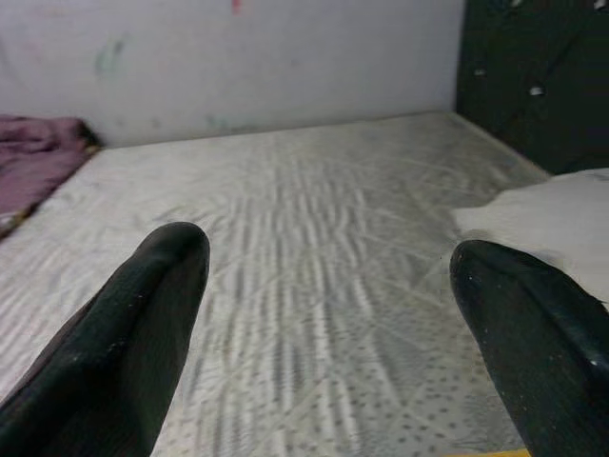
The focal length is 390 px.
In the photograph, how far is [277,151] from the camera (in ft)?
3.791

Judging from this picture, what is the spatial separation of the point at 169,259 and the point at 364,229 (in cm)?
70.9

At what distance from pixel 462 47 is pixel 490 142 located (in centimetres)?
35.3

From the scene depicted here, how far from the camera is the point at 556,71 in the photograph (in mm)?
831

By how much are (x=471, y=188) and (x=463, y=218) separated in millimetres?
231

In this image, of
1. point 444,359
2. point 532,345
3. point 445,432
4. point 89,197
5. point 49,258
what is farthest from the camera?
point 89,197

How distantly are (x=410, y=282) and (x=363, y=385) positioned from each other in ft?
0.701

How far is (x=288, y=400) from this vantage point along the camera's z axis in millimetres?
472

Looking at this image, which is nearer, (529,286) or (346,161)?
(529,286)

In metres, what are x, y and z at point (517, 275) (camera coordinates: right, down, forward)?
(0.041, 0.009, 0.076)

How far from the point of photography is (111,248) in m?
0.791

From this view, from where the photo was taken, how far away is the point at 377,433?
42.9 centimetres

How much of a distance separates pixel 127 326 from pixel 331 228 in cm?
72.8

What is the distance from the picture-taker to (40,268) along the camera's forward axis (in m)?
0.760

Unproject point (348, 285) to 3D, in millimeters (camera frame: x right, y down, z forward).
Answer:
(70, 95, 640)

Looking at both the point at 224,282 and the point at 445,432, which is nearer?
the point at 445,432

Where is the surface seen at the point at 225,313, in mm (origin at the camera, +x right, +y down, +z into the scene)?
(-126, 135, 606)

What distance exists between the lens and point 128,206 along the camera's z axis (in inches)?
37.14

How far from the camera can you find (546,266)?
7.6 cm

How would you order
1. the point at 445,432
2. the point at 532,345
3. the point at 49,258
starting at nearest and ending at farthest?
the point at 532,345, the point at 445,432, the point at 49,258

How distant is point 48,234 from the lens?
86.6cm

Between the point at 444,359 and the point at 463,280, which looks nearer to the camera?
the point at 463,280

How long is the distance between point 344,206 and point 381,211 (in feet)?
0.267
